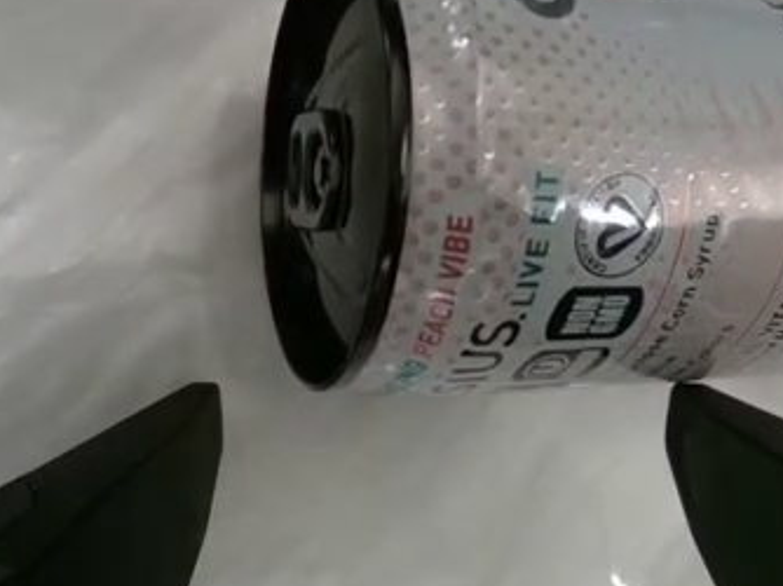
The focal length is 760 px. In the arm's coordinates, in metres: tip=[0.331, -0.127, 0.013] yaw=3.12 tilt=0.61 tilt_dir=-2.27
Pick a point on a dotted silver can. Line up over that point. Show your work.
Dotted silver can: at (671, 205)
Going straight down, the gripper lands at: (381, 406)
Offset right in the picture: about 0.011 m
Offset up in the picture: about 0.024 m
Picture right, in the arm's axes = (cos(yaw), sin(yaw)) = (cos(3.12), sin(3.12)) = (-1.000, 0.022)
Picture up, in the arm's axes = (-sin(yaw), cos(yaw)) = (-0.022, -1.000)
Move = offset right * picture right + offset up * picture up = 0.011 * (-1.000, 0.022) + 0.024 * (-0.022, -1.000) = (-0.012, -0.024) m
Target = tip + move = (0.331, -0.127) + (-0.012, -0.024) = (0.319, -0.151) m
Length of the move = sqrt((-0.012)^2 + (-0.024)^2) = 0.027 m
Already lined up (within 0.02 m)? 0.027 >= 0.02, so no
